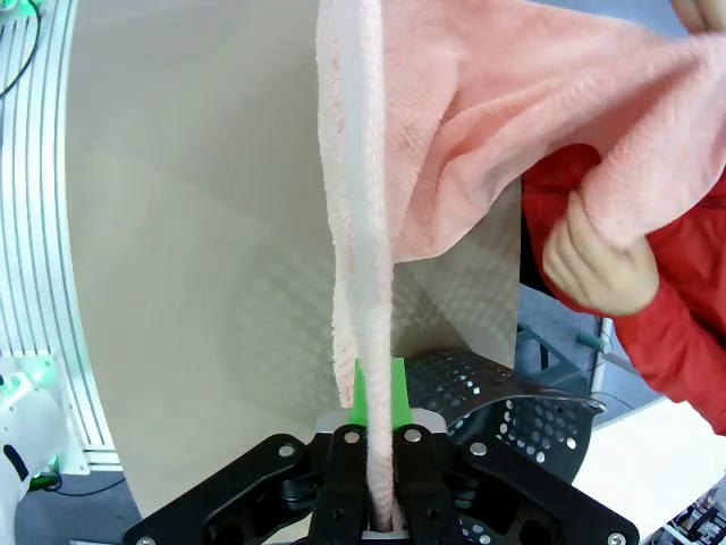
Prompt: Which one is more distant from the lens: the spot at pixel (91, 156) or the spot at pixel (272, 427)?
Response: The spot at pixel (272, 427).

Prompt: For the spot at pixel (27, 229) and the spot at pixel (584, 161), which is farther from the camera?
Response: The spot at pixel (27, 229).

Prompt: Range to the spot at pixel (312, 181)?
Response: 47.5 centimetres.

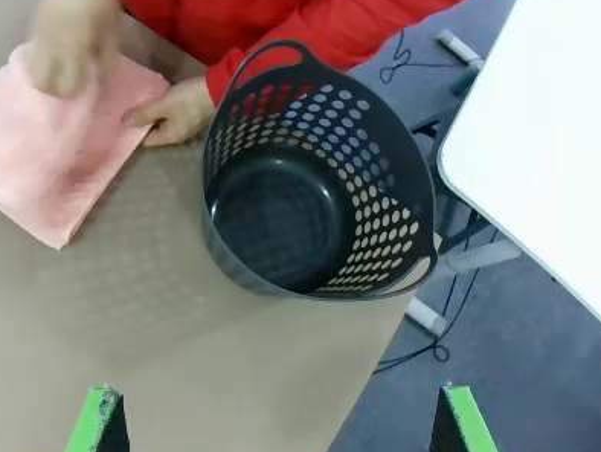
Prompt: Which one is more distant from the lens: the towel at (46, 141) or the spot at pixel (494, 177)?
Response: The spot at pixel (494, 177).

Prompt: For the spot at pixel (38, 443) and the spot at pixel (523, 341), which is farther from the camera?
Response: The spot at pixel (523, 341).

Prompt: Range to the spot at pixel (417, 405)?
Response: 165.7 centimetres.

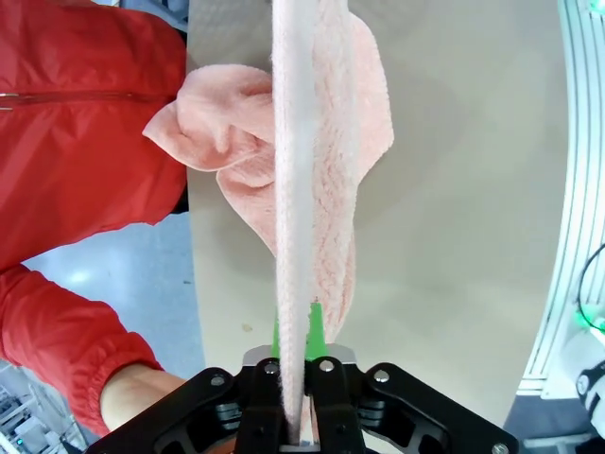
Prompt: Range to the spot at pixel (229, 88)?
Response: 41.2 centimetres.

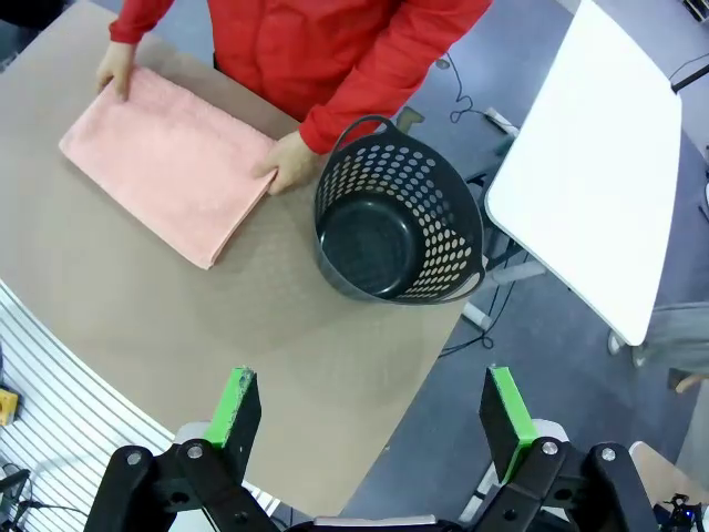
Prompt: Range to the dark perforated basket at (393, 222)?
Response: 73.9 centimetres.

